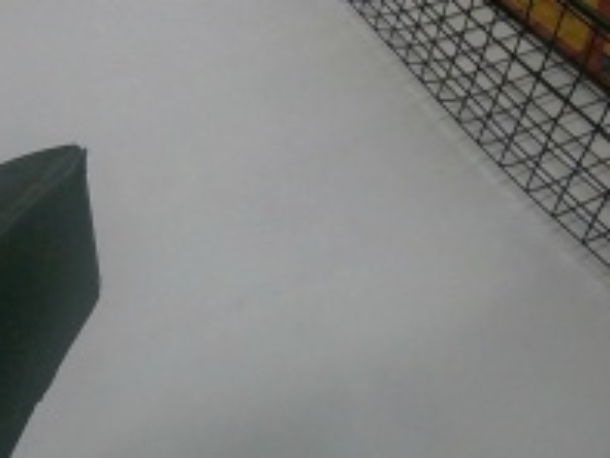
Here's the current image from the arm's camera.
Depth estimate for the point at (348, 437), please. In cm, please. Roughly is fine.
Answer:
19 centimetres
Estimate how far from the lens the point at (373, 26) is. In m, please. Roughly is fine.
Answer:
0.30 metres
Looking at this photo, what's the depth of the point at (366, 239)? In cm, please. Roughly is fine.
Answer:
23 centimetres
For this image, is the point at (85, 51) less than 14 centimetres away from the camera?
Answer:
No
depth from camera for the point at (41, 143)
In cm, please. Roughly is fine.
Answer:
26 centimetres
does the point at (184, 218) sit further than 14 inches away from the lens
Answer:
No
